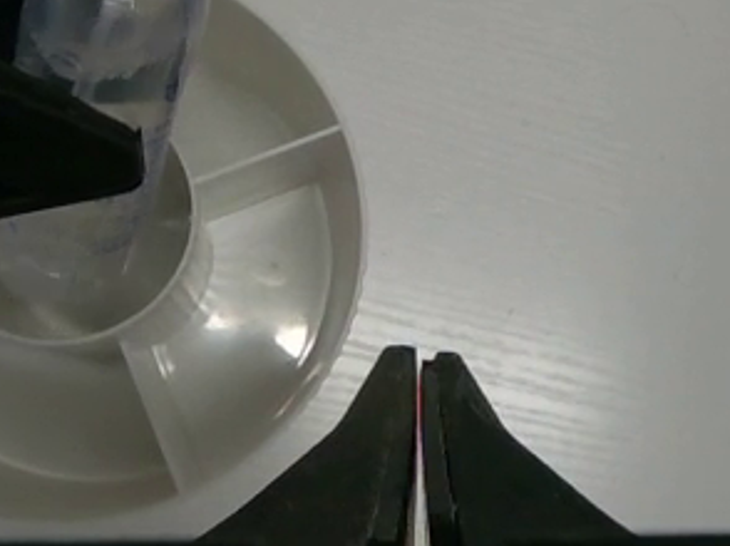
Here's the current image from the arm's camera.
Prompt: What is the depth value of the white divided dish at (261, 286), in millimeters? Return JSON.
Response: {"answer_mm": 335}

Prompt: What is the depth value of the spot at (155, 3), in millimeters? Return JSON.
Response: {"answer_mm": 174}

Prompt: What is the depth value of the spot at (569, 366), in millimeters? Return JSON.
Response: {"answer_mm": 360}

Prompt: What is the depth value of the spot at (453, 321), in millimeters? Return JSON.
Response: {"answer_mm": 357}

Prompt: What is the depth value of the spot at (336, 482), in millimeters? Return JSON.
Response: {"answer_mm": 93}

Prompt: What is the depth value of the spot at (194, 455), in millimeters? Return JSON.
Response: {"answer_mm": 259}

